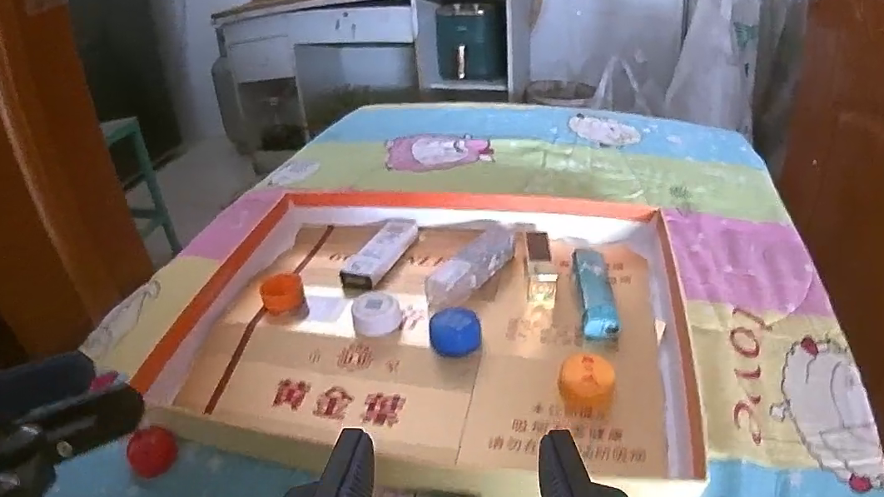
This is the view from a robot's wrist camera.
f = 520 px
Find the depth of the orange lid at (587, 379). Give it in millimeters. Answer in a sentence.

From where the picture was taken, the orange lid at (587, 379) is about 255 millimeters away.

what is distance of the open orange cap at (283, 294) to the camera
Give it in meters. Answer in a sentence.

The open orange cap at (283, 294) is at a depth of 0.323 meters.

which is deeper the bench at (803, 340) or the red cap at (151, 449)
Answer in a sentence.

Between the bench at (803, 340) and the red cap at (151, 449), the more distant from the lens is the bench.

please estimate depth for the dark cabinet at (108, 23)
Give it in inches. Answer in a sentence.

Along the camera's viewing axis, the dark cabinet at (108, 23) is 71.6 inches out.

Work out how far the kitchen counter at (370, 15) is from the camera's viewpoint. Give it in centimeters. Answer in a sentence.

The distance between the lens and the kitchen counter at (370, 15) is 152.4 centimeters.

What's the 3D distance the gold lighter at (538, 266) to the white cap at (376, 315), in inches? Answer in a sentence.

The actual distance between the gold lighter at (538, 266) and the white cap at (376, 315) is close to 4.1 inches.

